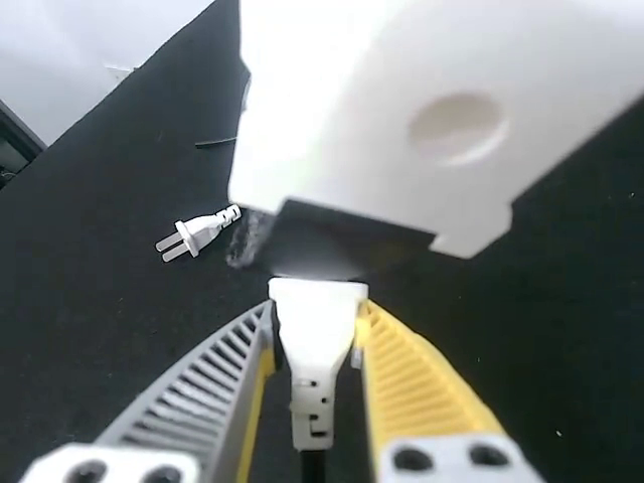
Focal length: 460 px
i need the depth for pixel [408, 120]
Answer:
6.6cm
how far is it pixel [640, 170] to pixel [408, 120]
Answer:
22.1cm
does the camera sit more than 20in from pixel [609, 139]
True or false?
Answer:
false
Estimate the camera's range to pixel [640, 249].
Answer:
20.2cm
